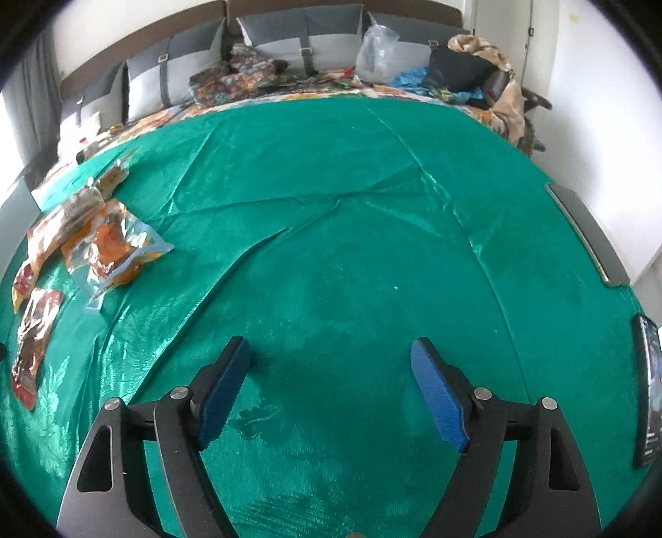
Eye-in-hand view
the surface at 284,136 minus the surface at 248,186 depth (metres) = 0.07
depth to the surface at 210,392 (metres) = 0.07
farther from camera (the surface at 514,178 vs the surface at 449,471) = surface at 514,178
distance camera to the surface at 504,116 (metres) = 0.70
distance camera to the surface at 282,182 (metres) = 0.21
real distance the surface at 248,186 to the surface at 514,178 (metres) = 0.31
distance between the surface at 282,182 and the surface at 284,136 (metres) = 0.12
